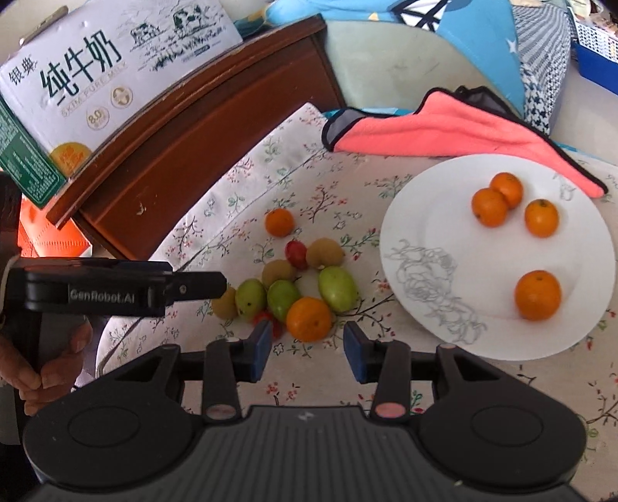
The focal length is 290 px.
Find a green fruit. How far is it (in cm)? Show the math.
Pixel: (338, 288)
Edge pixels: (328, 267), (347, 310)
Apparent size = √((347 − 328)² + (310 − 267)²) = 47 px
Real size ≈ 3.5 cm
Depth = focal length × real size ÷ apparent size = 290 × 3.5 ÷ 47 = 21.6 cm
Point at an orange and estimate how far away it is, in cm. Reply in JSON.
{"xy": [537, 290], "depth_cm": 12.9}
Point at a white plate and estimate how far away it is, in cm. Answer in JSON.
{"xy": [454, 272], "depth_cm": 18.9}
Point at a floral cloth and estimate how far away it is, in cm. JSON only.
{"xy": [338, 195], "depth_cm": 29.9}
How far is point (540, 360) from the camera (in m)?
0.127
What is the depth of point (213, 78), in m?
0.297
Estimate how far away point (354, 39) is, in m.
0.342
